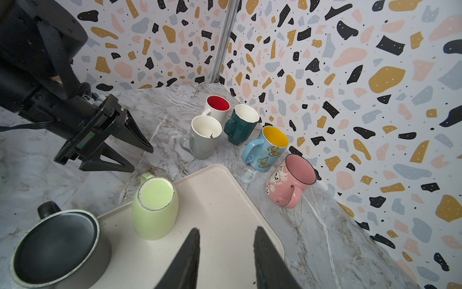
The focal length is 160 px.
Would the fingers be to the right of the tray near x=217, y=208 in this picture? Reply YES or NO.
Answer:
YES
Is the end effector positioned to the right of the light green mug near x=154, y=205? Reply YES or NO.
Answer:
YES
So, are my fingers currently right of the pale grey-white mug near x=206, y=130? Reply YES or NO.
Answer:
YES
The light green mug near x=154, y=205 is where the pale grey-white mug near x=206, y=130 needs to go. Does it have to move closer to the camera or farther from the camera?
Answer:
closer
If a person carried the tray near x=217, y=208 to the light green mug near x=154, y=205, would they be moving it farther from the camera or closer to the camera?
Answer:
closer
